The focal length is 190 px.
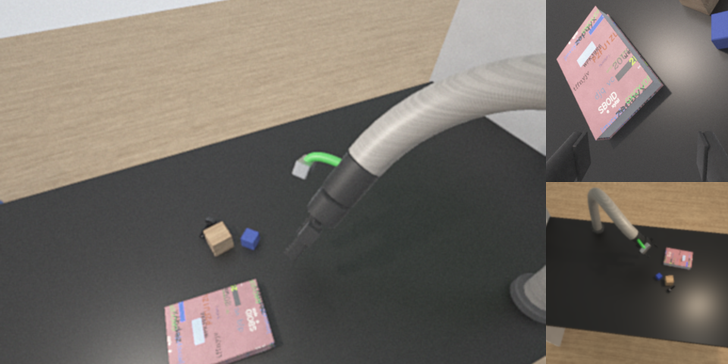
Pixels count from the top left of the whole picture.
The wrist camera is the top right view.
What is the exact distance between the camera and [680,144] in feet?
0.76

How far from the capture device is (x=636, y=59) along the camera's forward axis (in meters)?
0.26

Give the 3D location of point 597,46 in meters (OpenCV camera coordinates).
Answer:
(-0.060, -0.067, 0.300)

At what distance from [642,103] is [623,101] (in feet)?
0.10

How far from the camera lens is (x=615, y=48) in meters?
0.28

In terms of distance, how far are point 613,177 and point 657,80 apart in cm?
15.4

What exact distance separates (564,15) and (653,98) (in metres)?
0.29

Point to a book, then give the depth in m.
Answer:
[606,75], 0.280 m

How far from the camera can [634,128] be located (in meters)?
0.27

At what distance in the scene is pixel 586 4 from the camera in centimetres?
38.0

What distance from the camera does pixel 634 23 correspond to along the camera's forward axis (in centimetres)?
30.1

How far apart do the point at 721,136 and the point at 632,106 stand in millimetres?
116

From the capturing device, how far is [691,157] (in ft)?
0.72

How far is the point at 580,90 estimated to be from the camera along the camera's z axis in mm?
309

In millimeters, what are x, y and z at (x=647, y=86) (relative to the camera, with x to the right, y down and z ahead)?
(13, -6, 236)
